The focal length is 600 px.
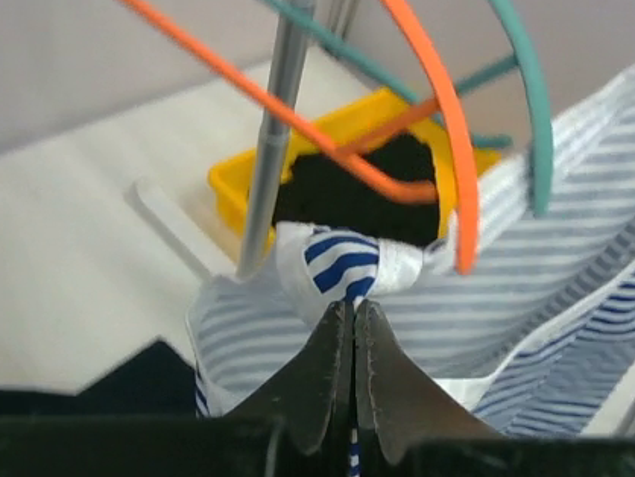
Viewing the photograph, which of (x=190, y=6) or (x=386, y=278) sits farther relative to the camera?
(x=190, y=6)

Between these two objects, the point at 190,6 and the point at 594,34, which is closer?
the point at 594,34

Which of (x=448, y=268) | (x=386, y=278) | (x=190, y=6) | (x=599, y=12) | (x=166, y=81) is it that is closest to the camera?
(x=386, y=278)

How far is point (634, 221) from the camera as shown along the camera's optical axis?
263 millimetres

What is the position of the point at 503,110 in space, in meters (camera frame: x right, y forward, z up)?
(0.270, 0.846, 0.186)

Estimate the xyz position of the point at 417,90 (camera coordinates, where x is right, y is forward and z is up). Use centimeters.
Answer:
(16.2, 95.5, 24.0)

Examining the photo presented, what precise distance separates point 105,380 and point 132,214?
211 millimetres

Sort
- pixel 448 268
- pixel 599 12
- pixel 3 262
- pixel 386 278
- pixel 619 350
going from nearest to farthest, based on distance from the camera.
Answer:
pixel 386 278 → pixel 448 268 → pixel 619 350 → pixel 3 262 → pixel 599 12

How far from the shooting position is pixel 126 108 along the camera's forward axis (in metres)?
0.801

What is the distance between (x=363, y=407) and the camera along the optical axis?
0.271 feet

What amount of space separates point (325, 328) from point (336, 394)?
3.3 cm

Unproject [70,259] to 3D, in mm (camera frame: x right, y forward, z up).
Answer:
(-259, 638, -22)

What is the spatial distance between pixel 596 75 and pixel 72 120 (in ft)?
2.174

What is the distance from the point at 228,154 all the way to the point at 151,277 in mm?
220

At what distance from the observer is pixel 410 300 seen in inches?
9.35

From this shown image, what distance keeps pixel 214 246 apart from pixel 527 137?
1.547ft

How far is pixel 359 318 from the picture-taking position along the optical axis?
0.129 meters

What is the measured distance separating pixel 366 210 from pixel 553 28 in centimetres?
33.7

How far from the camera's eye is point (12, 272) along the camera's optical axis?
0.614m

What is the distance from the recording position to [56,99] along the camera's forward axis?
2.350ft

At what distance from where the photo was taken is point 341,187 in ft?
2.510

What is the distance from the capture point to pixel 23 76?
0.665 metres

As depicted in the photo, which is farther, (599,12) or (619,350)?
(599,12)
